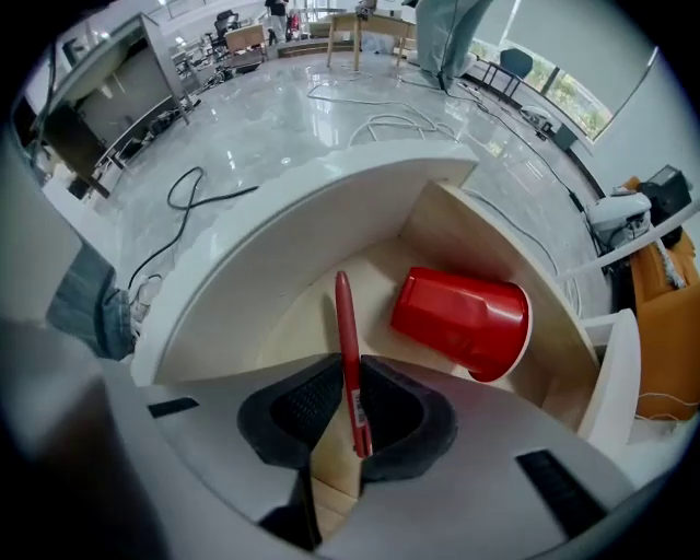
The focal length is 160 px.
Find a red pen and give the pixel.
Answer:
(346,329)

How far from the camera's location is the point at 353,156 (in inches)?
2.71

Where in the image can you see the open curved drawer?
(275, 253)

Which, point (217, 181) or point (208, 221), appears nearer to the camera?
point (208, 221)

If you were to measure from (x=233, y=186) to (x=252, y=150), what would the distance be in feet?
0.48

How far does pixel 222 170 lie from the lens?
32.8 cm

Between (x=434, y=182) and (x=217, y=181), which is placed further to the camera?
(x=217, y=181)

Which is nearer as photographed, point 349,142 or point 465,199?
point 465,199

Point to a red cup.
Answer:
[464,319]

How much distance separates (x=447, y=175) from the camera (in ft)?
0.29

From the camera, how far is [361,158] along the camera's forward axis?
0.225ft

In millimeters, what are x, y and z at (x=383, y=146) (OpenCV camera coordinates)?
(16, -66, 72)

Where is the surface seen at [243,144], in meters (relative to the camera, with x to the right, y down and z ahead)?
(-0.319, -0.382, 0.364)

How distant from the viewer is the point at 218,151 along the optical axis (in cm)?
36.3

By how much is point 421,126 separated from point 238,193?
1.871ft

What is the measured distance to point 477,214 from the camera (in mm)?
85

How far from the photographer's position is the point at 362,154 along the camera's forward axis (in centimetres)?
6.9

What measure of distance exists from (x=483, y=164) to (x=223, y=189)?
2.311 ft

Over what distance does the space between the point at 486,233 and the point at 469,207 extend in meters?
0.02

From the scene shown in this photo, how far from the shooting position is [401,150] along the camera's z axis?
0.236ft
